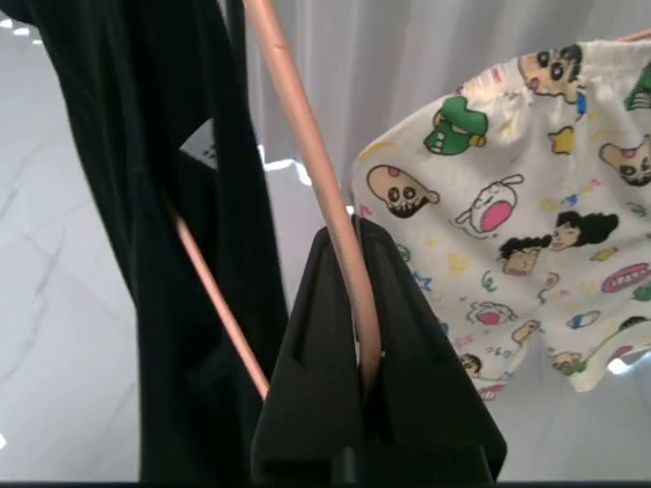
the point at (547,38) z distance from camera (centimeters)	86.3
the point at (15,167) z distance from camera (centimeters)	154.5
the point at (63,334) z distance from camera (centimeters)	114.9
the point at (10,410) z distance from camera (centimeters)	101.4
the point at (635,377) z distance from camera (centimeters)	119.5
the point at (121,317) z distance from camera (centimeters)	121.4
